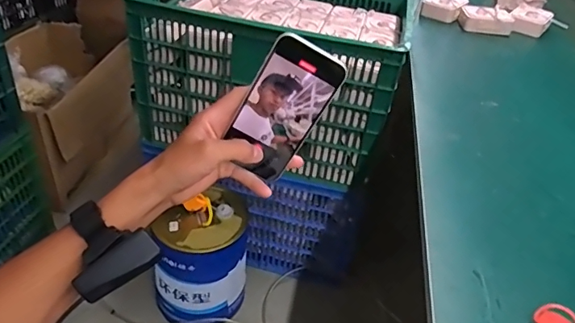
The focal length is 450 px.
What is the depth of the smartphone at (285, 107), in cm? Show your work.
Opposite edges: (319, 48), (243, 168)
Physical span across the view ~ 13.7 cm
Span in pixels = sqrt((319 - 243)**2 + (168 - 48)**2) = 142 px
Depth = focal length * physical span / span in pixels = 450 * 13.7 / 142 = 43.4 cm
